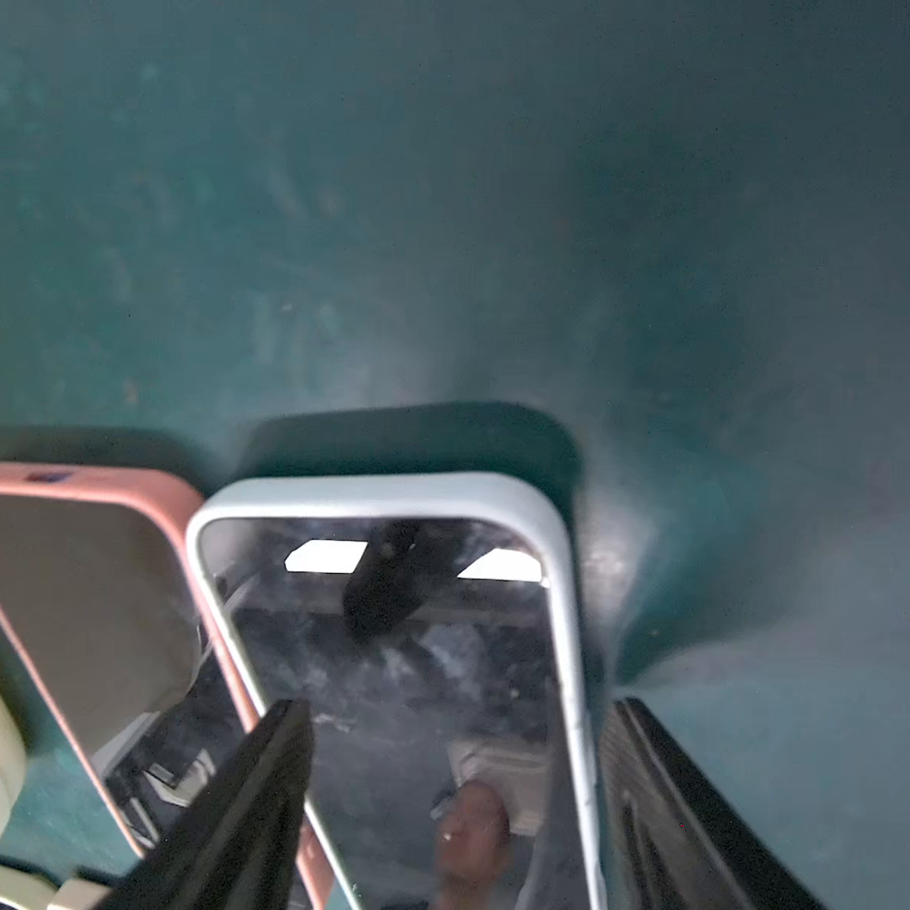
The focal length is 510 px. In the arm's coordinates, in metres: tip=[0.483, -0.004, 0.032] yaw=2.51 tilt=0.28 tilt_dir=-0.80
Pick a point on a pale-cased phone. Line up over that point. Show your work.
Pale-cased phone: pixel (393, 629)
Spot straight below the gripper: (456, 701)
Error right in the image: about -0.012 m
Error up in the image: about 0.015 m
Image right, in the arm's axes = (cos(yaw), sin(yaw)) = (cos(2.51), sin(2.51)) = (-0.807, 0.590)
Image up, in the arm's axes = (-sin(yaw), cos(yaw)) = (-0.590, -0.807)
Move = error right * image right + error up * image up = -0.012 * (-0.807, 0.590) + 0.015 * (-0.590, -0.807) = (0.001, -0.019) m
Target = tip + move = (0.483, -0.004) + (0.001, -0.019) = (0.484, -0.023) m
Length of the move = sqrt(0.001^2 + (-0.019)^2) = 0.019 m
Lined up before moving (within 0.02 m)? 0.019 < 0.02, so yes
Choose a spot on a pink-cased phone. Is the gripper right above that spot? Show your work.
Pink-cased phone: pixel (80, 597)
Spot straight below the gripper: (456, 701)
Error right in the image: about -0.096 m
Error up in the image: about 0.001 m
Image right, in the arm's axes = (cos(yaw), sin(yaw)) = (cos(2.51), sin(2.51)) = (-0.807, 0.590)
Image up, in the arm's axes = (-sin(yaw), cos(yaw)) = (-0.590, -0.807)
Move = error right * image right + error up * image up = -0.096 * (-0.807, 0.590) + 0.001 * (-0.590, -0.807) = (0.077, -0.057) m
Target = tip + move = (0.483, -0.004) + (0.077, -0.057) = (0.560, -0.061) m
Length of the move = sqrt(0.077^2 + (-0.057)^2) = 0.096 m
Lined up (within 0.02 m)? 0.096 >= 0.02, so no
